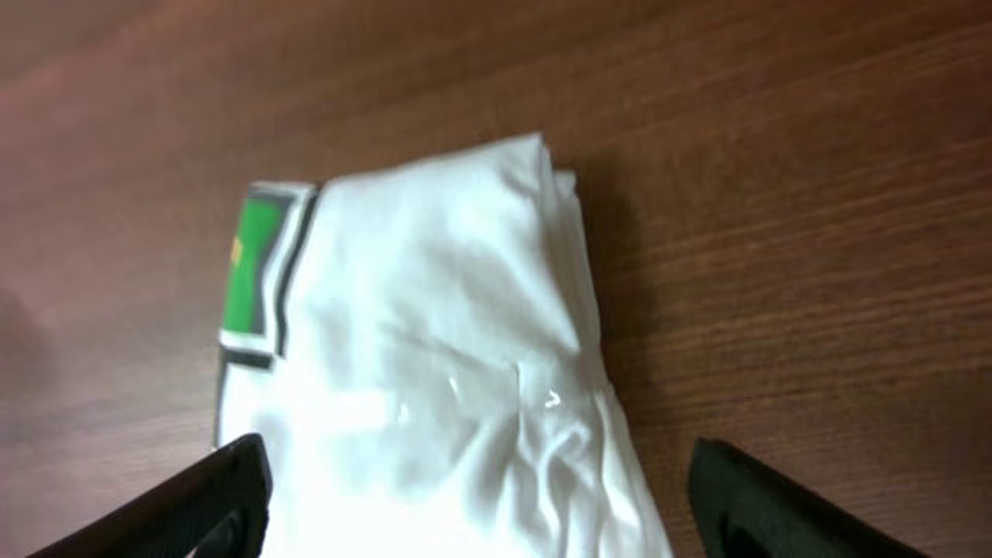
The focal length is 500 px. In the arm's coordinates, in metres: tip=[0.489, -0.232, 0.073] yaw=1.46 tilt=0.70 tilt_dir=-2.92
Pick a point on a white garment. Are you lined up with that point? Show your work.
White garment: at (431, 409)
Going straight down, the gripper lands at: (542, 437)
Gap right in the picture ~ -0.036 m
Gap up in the picture ~ 0.007 m
Picture right, in the arm's axes = (cos(yaw), sin(yaw)) = (cos(1.46), sin(1.46)) = (0.111, 0.994)
Picture up, in the arm's axes = (-sin(yaw), cos(yaw)) = (-0.994, 0.111)
Move = gap right * picture right + gap up * picture up = -0.036 * (0.111, 0.994) + 0.007 * (-0.994, 0.111) = (-0.011, -0.035) m
Target = tip + move = (0.489, -0.232) + (-0.011, -0.035) = (0.478, -0.267) m
Distance to move = sqrt((-0.011)**2 + (-0.035)**2) = 0.037 m
Lined up (within 0.02 m)? 0.037 >= 0.02, so no
